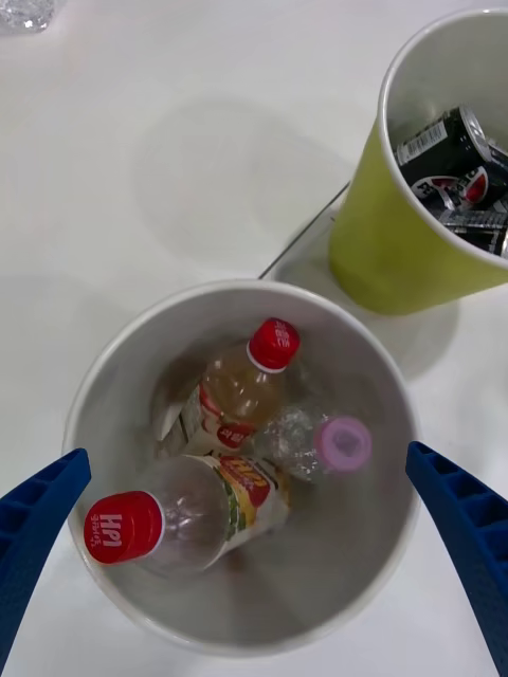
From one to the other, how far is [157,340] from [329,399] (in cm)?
14.4

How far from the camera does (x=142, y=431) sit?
1.140 ft

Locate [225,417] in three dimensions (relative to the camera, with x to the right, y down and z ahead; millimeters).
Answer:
(-20, 57, 308)

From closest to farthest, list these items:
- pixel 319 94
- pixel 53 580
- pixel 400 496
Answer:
pixel 400 496, pixel 53 580, pixel 319 94

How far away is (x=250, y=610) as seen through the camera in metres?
0.248

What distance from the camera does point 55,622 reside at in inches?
16.24

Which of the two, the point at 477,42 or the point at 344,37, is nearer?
the point at 477,42

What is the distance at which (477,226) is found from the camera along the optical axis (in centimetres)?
32.4

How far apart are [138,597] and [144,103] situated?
1.713 ft

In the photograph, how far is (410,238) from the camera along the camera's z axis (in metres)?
0.288

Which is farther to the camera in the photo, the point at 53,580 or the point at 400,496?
the point at 53,580

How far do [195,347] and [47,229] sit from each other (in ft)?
0.883

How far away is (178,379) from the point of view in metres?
0.370

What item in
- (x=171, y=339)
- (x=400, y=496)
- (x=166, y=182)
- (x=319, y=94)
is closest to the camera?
(x=400, y=496)

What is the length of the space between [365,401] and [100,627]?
1.185 ft

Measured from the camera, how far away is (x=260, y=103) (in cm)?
52.3

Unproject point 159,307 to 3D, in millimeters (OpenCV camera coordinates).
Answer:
(-55, -20, 246)

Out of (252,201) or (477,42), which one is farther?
(252,201)

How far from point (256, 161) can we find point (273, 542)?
420 mm

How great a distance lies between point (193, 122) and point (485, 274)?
0.397m

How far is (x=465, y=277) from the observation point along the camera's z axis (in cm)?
29.6

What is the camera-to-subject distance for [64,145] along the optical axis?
0.488m

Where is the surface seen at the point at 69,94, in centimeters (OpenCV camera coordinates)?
(-22.2, -29.9, 50.0)
